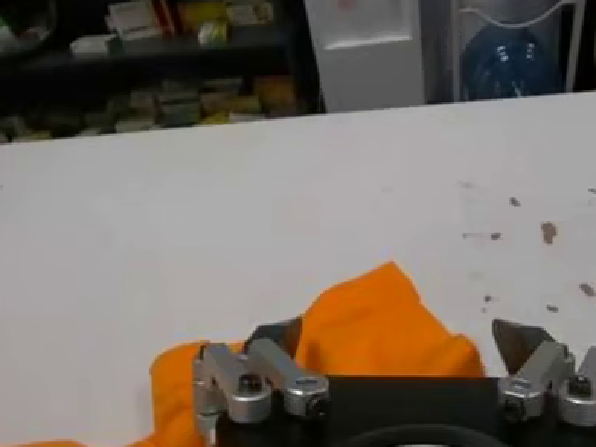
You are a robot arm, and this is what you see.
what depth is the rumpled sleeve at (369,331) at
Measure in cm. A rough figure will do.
about 24 cm
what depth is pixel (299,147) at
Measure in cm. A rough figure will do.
about 38 cm
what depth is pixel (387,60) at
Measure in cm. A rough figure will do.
about 137 cm
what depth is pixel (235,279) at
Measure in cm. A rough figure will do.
about 30 cm
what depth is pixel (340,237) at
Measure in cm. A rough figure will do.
about 30 cm
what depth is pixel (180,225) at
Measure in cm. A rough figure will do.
about 34 cm
